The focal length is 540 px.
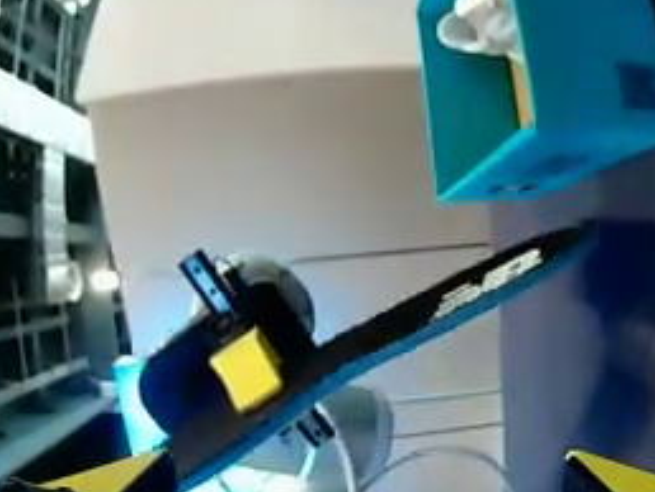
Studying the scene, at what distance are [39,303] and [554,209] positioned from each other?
6401mm

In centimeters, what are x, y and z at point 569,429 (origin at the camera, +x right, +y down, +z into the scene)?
(32.0, 24.5, 62.8)

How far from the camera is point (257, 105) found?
1.707 metres

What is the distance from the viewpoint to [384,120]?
1.757 metres

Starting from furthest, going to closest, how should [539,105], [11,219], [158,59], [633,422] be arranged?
[11,219], [158,59], [633,422], [539,105]

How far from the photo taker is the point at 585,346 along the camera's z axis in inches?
22.91

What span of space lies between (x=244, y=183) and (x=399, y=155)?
0.548m

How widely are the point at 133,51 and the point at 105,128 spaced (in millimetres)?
282

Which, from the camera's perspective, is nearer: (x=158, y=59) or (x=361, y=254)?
(x=158, y=59)

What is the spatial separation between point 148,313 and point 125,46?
1.021 meters

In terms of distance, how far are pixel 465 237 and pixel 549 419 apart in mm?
1334

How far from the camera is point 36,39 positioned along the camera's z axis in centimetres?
518.3

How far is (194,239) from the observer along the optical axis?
76.51 inches

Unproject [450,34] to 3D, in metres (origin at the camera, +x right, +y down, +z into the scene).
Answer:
(0.154, -0.274, 0.636)

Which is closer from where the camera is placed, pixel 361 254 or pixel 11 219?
pixel 361 254

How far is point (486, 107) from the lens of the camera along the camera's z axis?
73.0 centimetres

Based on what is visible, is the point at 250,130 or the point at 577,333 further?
the point at 250,130

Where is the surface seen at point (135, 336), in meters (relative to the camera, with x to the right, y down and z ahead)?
(-0.780, 0.357, 2.049)

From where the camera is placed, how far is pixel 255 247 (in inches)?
77.58

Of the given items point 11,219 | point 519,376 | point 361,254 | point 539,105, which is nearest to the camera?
point 539,105

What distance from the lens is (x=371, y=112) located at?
1743mm

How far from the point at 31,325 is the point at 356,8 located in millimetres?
5832

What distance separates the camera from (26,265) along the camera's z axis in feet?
18.644
